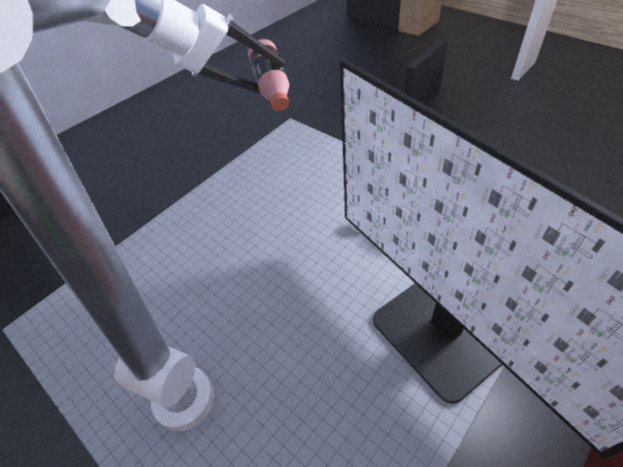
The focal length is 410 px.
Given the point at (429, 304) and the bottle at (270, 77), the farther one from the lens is the point at (429, 304).
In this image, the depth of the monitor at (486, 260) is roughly 549 millimeters.
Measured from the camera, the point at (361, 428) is 691 millimeters away.
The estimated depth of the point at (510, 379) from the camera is 1315 millimeters.
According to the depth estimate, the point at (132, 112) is 2543 millimeters from the camera.
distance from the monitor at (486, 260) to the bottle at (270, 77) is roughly 451 millimeters
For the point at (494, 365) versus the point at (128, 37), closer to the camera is the point at (494, 365).
